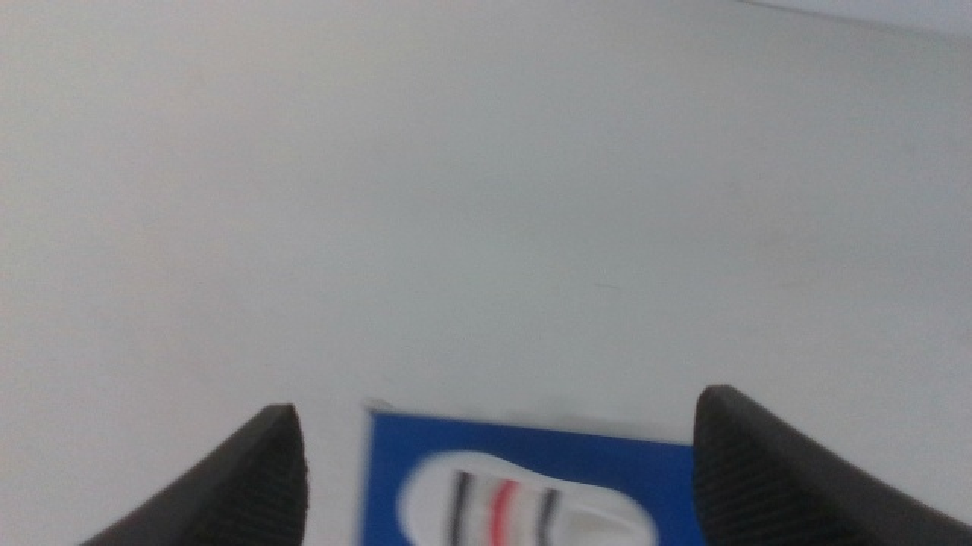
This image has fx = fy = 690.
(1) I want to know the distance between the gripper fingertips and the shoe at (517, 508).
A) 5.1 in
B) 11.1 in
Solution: B) 11.1 in
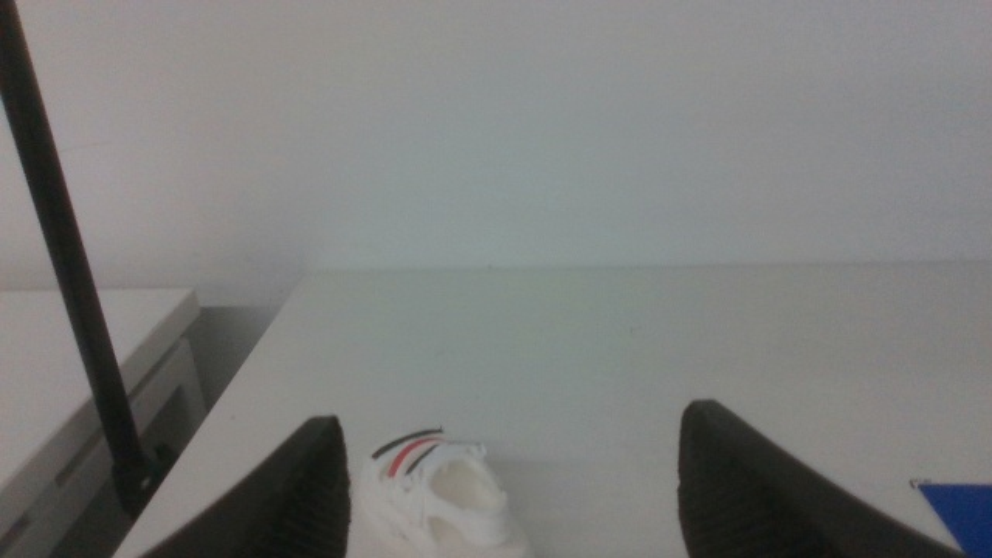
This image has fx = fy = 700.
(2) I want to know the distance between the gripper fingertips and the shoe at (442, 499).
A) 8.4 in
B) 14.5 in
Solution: A) 8.4 in
